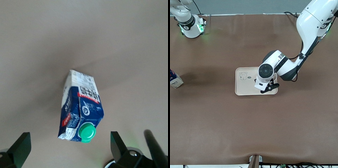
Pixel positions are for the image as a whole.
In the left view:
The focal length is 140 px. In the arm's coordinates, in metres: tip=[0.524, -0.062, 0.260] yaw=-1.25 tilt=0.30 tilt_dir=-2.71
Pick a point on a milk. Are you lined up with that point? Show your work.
Milk: at (83, 105)
Spot straight below the gripper: (72, 69)
Error right in the picture: about 0.023 m
Error up in the picture: about -0.016 m
Picture right, in the arm's axes = (cos(yaw), sin(yaw)) = (cos(-1.25), sin(-1.25)) = (0.315, -0.949)
Picture up, in the arm's axes = (-sin(yaw), cos(yaw)) = (0.949, 0.315)
Move = error right * picture right + error up * picture up = 0.023 * (0.315, -0.949) + (-0.016) * (0.949, 0.315) = (-0.008, -0.027) m
New position = tip + move = (0.524, -0.062) + (-0.008, -0.027) = (0.516, -0.089) m
Length of the move = sqrt((-0.008)^2 + (-0.027)^2) = 0.028 m
Lined up (within 0.02 m)? 0.028 >= 0.02, so no
